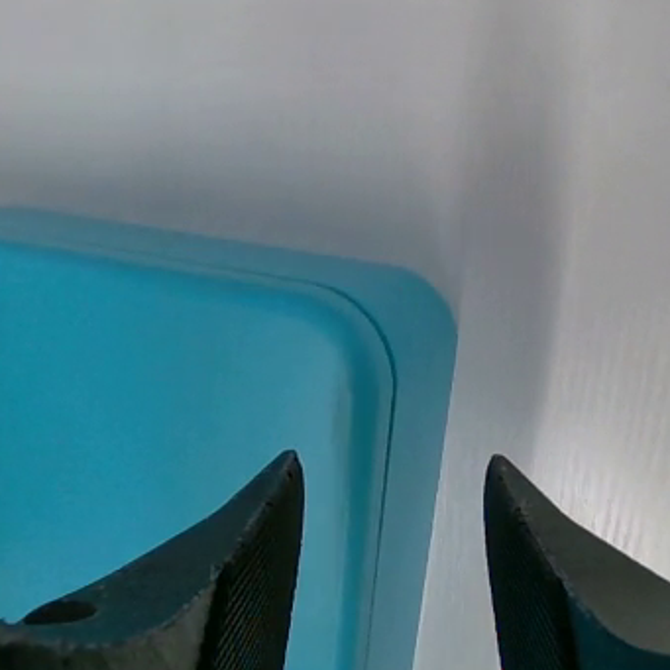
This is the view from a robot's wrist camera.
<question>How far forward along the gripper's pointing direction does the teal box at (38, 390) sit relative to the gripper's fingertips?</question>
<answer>Close to 0.04 m.</answer>
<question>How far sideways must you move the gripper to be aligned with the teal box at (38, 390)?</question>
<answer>0.09 m to the left to line up with the teal box at (38, 390).</answer>
